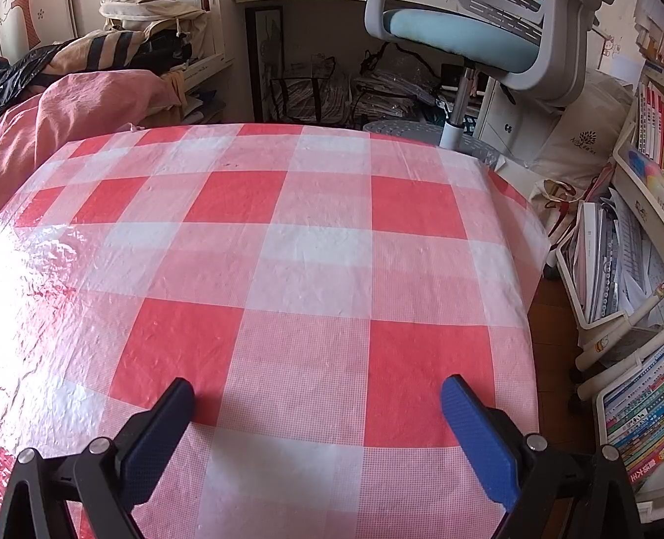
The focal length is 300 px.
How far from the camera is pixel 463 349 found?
0.390 ft

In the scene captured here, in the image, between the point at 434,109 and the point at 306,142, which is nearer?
the point at 306,142

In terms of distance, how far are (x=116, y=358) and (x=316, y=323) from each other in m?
0.10

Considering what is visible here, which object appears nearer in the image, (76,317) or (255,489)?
(255,489)

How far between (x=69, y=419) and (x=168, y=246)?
10.7cm

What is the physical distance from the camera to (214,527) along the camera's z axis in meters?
0.07

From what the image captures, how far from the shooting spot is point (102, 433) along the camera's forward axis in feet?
0.28

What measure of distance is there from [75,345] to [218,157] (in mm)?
163

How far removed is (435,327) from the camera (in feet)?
0.41

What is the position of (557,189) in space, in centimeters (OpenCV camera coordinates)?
(53.3, -20.2, 55.6)

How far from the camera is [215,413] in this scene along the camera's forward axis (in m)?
0.10

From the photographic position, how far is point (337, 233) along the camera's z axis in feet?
0.52

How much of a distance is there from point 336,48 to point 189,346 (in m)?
1.45

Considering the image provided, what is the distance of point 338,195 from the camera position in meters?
0.18

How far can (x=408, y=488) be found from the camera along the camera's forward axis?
3.27 inches

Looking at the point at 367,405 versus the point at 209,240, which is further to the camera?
the point at 209,240

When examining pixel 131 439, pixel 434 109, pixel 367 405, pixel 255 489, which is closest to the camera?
pixel 131 439

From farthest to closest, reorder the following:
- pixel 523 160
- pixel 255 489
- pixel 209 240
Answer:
1. pixel 523 160
2. pixel 209 240
3. pixel 255 489

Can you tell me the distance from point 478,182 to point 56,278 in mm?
297

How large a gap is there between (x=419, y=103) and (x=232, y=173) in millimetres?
1168

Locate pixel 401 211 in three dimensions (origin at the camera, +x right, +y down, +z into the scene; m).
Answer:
(0.041, -0.034, 0.172)

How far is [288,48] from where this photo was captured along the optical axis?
112.8cm

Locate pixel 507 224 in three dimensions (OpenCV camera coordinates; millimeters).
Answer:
(146, -40, 221)
